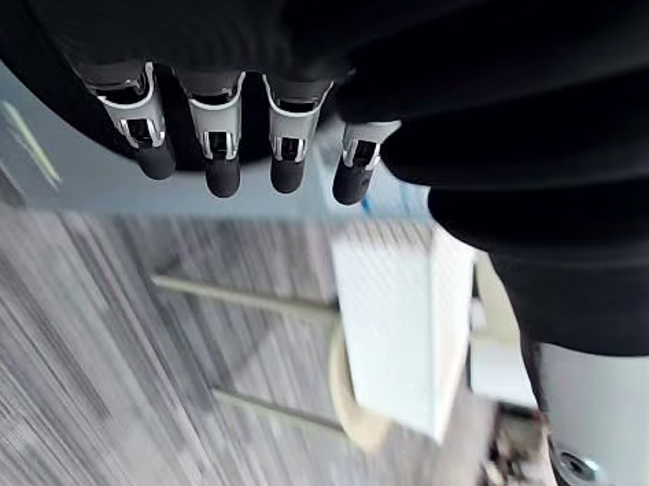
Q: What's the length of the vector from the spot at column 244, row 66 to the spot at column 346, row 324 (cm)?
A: 66
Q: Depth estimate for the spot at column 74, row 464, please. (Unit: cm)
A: 74
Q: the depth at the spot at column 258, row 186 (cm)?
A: 40
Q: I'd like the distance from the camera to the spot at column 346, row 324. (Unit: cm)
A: 72
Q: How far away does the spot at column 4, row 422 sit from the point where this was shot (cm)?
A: 63
